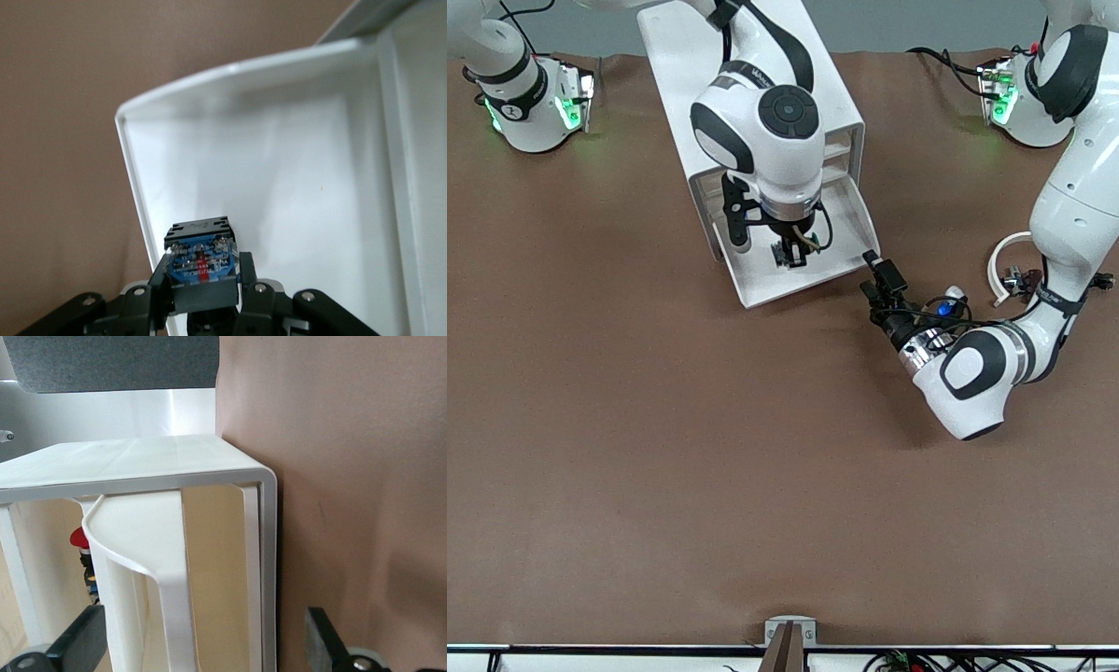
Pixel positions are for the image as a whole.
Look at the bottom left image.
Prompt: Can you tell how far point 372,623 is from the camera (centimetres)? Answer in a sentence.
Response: In camera coordinates, point 372,623 has a depth of 15.9 cm.

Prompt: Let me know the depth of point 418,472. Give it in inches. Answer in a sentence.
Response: From where the picture was taken, point 418,472 is about 4.7 in away.

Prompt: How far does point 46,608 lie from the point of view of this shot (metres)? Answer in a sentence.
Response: Measured from the camera, point 46,608 is 0.312 m away.

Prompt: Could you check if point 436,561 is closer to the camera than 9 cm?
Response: No.

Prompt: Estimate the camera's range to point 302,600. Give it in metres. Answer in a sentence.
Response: Point 302,600 has a depth from the camera of 0.255 m.

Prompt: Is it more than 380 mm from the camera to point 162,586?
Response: No.

